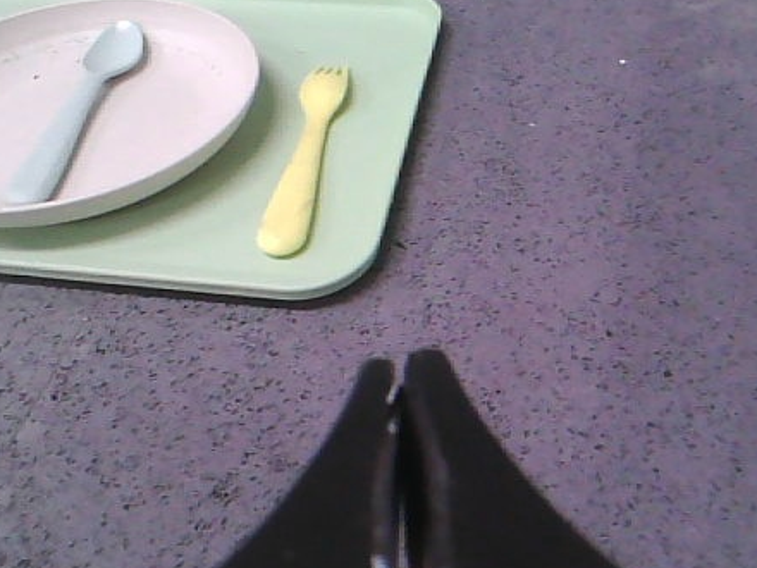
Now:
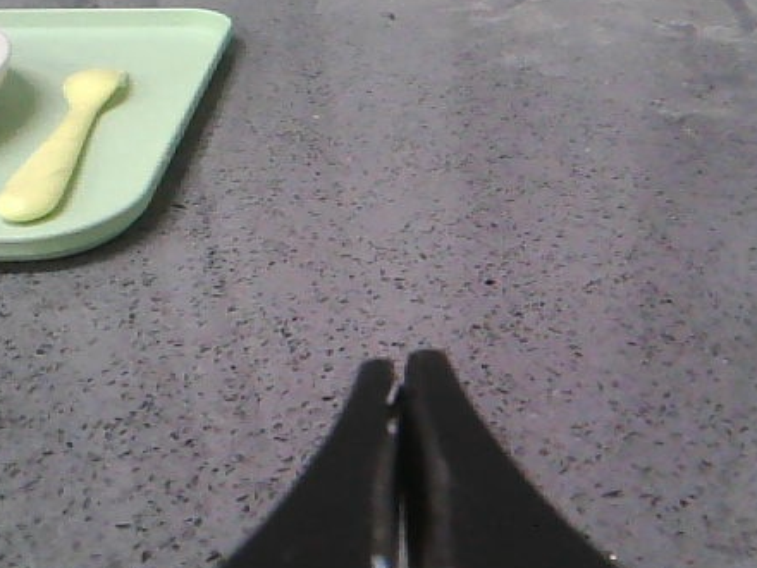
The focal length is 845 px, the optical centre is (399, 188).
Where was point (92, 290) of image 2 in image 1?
[336, 335]
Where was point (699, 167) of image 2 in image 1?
out of view
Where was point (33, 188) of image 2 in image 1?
[287, 224]
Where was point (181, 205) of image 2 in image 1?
[401, 244]
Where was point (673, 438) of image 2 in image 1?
out of view
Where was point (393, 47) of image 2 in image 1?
[593, 44]
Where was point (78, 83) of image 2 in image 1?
[311, 90]
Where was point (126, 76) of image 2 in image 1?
[349, 75]
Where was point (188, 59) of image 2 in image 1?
[400, 52]
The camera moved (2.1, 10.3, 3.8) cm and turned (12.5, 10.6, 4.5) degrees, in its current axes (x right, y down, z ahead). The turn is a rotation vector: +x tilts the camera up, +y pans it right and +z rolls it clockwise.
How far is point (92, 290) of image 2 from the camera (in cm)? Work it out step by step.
In image 1: (336, 335)
Lens distortion: small
Without the rotation = (336, 335) rotated by (-12.5, -10.6, -4.5) degrees = (185, 556)
Disparity in y = 556 − 290 = 266 px
Pixels from centre = 556 − 188 = 368 px
Depth = (focal length × move down − pixels from centre × move ahead) / disparity = (845 × 10.3 − 368 × 3.8) / 266 = (8703.5 − 1398.4) / 266 = 7305.1 / 266 = 27.5 cm
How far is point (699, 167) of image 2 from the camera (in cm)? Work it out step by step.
In image 1: out of view, so can't triangulate
Depth ≈ 34.8 cm
